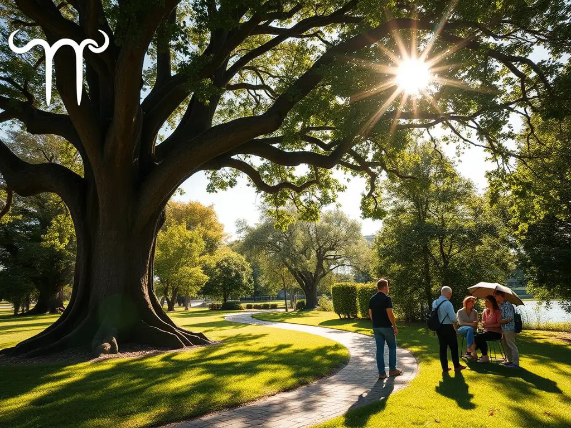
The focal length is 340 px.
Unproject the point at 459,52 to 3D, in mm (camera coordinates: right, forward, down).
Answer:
(4451, 8680, -4137)

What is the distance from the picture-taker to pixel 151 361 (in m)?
8.36

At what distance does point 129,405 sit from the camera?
511cm

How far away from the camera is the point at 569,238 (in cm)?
1442

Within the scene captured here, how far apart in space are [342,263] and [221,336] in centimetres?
2603

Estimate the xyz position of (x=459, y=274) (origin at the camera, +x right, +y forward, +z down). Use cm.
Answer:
(917, 1794, 319)

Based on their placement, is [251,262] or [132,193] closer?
[132,193]

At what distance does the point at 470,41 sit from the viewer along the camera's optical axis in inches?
350

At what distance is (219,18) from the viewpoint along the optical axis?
792 centimetres

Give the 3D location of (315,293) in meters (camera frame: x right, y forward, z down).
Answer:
(3.27, 37.28, 8.78)

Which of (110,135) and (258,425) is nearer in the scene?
(258,425)

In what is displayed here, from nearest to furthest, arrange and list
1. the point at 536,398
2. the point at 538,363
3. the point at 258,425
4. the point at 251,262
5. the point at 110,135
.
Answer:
the point at 258,425
the point at 536,398
the point at 538,363
the point at 110,135
the point at 251,262

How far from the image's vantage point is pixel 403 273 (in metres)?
19.4

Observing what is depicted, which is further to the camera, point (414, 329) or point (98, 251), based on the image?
point (414, 329)

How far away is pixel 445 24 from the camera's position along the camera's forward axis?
8797mm

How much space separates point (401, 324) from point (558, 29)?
15.0 metres

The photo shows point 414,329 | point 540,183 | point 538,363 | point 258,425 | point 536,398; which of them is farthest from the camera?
point 414,329

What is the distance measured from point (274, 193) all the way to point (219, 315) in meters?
18.4

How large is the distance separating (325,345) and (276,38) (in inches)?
402

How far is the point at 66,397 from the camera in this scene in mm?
5617

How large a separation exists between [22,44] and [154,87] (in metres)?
5.00

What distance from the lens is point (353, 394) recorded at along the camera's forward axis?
18.9 feet

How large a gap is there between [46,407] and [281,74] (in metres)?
14.3
